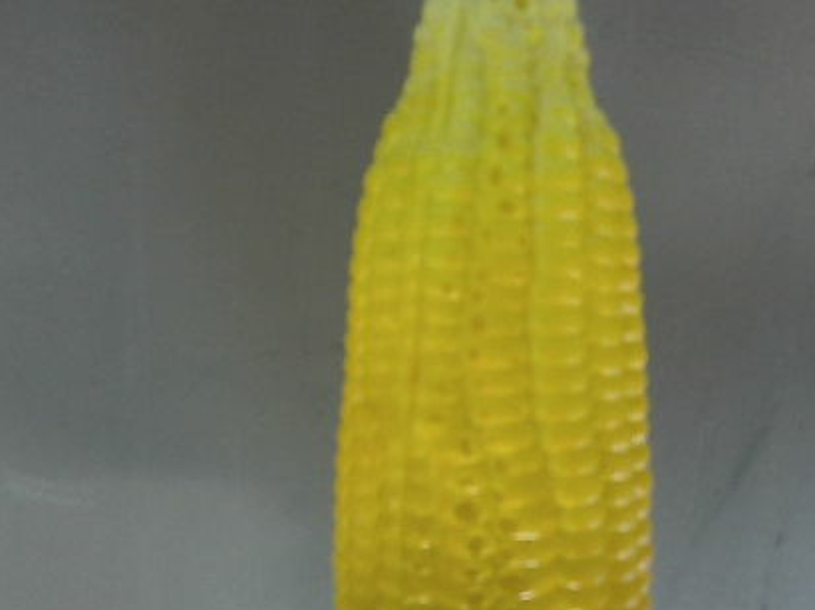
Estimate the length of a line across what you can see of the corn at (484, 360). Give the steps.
Actual size ≈ 4.3 cm
Opposite edges: (346, 360), (645, 360)
Size in the image = 645 - 346 = 299 px
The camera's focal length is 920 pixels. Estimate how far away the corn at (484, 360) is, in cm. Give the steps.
Depth = focal length * actual size / size in the image = 920 * 4.3 / 299 = 13.2 cm
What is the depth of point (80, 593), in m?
0.204
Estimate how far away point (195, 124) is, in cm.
17.9
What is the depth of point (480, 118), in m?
0.127
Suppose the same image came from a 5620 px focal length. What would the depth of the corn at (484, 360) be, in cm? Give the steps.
Depth = focal length * actual size / size in the image = 5620 * 4.3 / 299 = 80.8 cm
